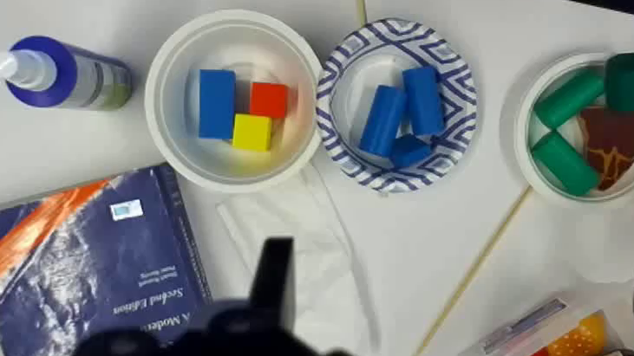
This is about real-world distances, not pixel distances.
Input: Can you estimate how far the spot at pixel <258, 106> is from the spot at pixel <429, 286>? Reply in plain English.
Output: approx 23.9 cm
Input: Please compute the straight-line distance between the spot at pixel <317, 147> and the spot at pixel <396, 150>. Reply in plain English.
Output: roughly 7.7 cm
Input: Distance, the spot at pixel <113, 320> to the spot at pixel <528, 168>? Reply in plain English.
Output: About 40.5 cm, straight-line.
